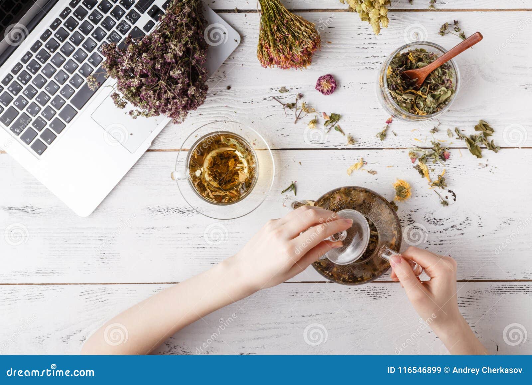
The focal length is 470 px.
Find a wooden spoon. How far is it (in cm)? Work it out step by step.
Pixel: (442, 60)
Endpoints: (411, 79), (481, 34)
Apparent size = √((481 − 411)² + (79 − 34)²) = 83 px
Actual size ≈ 10.5 cm
Distance from the camera = focal length × actual size ÷ apparent size = 470 × 10.5 ÷ 83 = 59.5 cm
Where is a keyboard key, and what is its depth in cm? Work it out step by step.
Pixel: (87, 91)
Endpoints: (74, 106), (105, 70)
Apparent size = √((105 − 74)² + (106 − 70)²) = 48 px
Actual size ≈ 6.4 cm
Distance from the camera = focal length × actual size ÷ apparent size = 470 × 6.4 ÷ 48 = 62.7 cm
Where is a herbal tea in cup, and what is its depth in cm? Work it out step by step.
Pixel: (222, 167)
Endpoints: (214, 133), (231, 203)
Apparent size = √((231 − 214)² + (203 − 133)²) = 72 px
Actual size ≈ 9.9 cm
Distance from the camera = focal length × actual size ÷ apparent size = 470 × 9.9 ÷ 72 = 64.6 cm
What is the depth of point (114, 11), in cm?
63.1
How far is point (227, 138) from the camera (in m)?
0.652
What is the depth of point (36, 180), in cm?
67.8
